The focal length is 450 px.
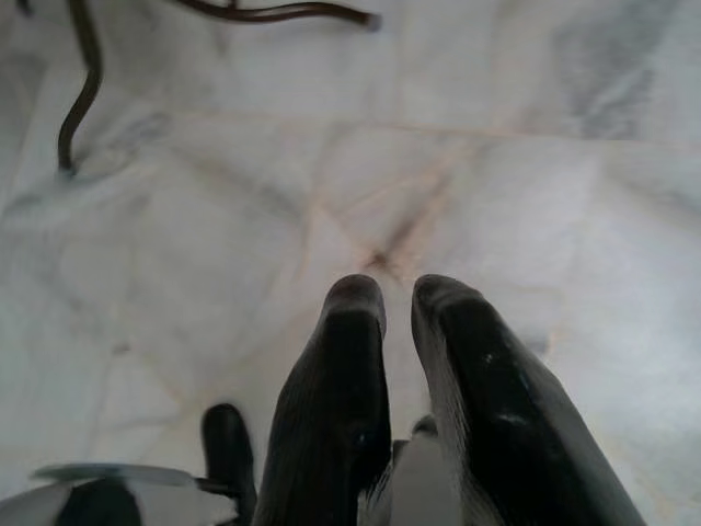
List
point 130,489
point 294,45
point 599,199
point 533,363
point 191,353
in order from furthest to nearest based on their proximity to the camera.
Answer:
point 294,45, point 191,353, point 599,199, point 130,489, point 533,363

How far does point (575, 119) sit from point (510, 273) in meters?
0.26

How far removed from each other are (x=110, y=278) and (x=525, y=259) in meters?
0.72

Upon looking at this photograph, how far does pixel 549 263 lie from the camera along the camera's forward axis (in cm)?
62.7

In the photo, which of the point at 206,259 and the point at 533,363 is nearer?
the point at 533,363

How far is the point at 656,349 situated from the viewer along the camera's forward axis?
578mm

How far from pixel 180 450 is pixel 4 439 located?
36.3cm

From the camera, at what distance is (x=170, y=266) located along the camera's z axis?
2.573 ft

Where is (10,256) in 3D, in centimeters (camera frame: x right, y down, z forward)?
(-67.0, -0.1, 86.2)

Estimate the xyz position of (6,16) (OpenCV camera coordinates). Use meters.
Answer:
(-0.755, -0.525, 0.966)

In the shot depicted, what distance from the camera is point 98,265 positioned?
819 mm

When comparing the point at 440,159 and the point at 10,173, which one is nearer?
the point at 440,159

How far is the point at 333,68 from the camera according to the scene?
0.80m

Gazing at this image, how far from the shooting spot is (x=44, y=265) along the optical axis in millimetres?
843

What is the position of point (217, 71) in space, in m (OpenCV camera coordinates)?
(-0.254, -0.353, 0.836)

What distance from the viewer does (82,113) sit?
2.451ft

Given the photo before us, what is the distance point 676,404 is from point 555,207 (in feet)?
0.97

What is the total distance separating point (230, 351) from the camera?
2.308 feet

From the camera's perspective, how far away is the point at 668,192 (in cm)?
61.1

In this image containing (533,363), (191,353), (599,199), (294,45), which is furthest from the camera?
(294,45)

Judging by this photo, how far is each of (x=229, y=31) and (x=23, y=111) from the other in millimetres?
469

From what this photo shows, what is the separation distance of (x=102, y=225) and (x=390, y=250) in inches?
21.88
